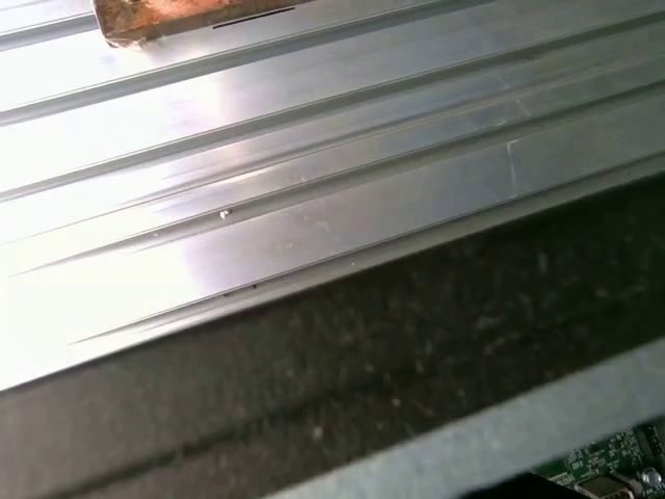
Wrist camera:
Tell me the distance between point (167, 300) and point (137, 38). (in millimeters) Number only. 135
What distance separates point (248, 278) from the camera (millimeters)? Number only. 206
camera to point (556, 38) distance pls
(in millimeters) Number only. 236
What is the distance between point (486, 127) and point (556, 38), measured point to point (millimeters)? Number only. 72
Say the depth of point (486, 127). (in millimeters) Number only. 225
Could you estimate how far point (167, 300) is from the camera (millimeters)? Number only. 201
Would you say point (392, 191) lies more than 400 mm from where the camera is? No
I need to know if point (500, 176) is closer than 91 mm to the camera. No
